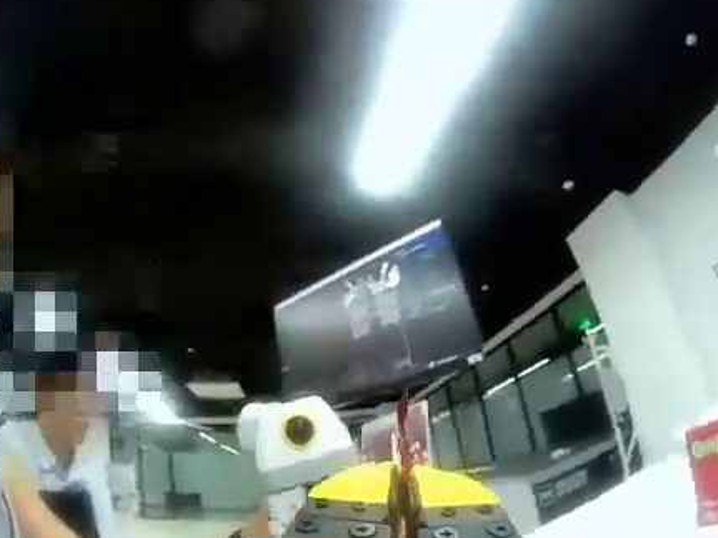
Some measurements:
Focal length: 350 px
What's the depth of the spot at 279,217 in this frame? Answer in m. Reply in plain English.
That's 2.38 meters.
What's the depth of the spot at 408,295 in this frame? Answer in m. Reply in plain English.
That's 0.80 meters.
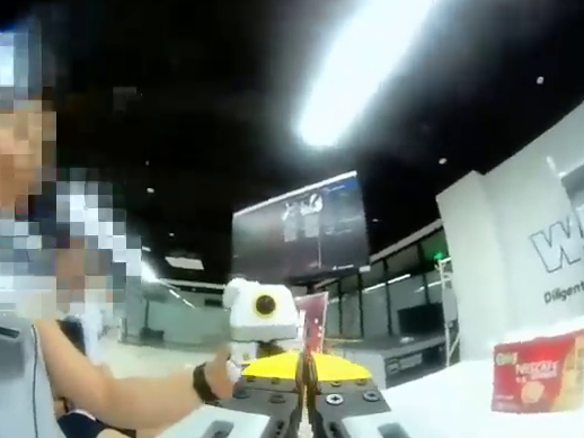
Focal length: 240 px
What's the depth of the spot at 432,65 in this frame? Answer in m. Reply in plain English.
That's 1.31 meters.
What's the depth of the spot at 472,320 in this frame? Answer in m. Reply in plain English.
That's 1.83 meters.
